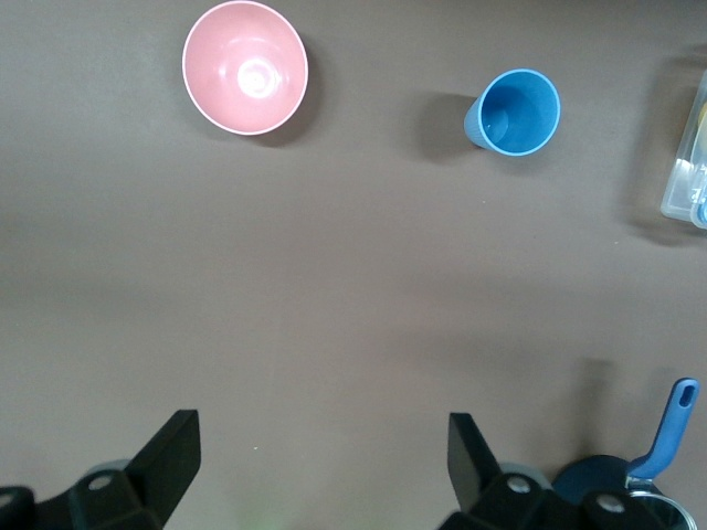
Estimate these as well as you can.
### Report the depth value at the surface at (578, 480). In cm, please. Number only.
60.9

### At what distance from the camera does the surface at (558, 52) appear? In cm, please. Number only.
51.1

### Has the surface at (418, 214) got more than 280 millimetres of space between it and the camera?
yes

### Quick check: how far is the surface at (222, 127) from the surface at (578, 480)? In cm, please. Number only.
67.3

